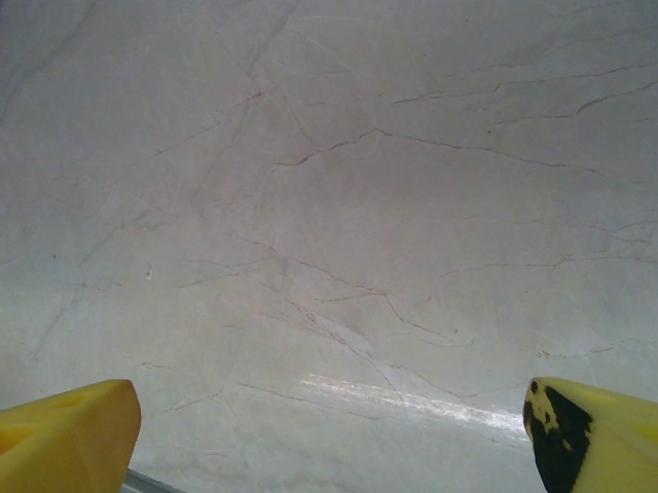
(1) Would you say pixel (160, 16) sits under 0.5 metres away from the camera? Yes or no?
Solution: yes
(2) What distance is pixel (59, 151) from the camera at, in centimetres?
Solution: 36.3
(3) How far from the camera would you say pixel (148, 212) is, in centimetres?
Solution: 30.5
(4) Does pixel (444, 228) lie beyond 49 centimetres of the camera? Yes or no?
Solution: no
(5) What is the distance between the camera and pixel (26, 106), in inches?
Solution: 15.3
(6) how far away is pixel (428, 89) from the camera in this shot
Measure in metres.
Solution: 0.198
